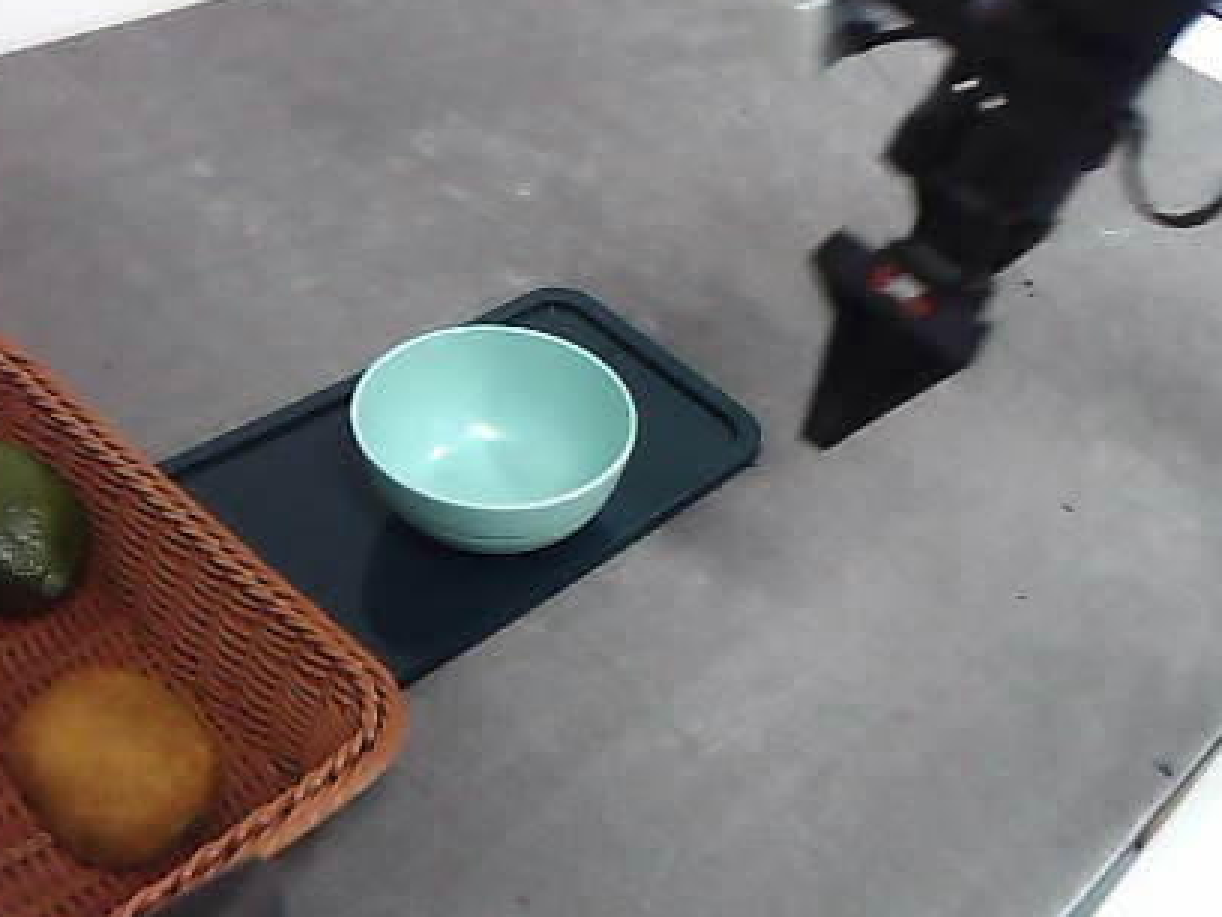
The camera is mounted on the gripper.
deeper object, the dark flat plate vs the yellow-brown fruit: The dark flat plate
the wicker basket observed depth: 50 centimeters
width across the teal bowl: 12 centimeters
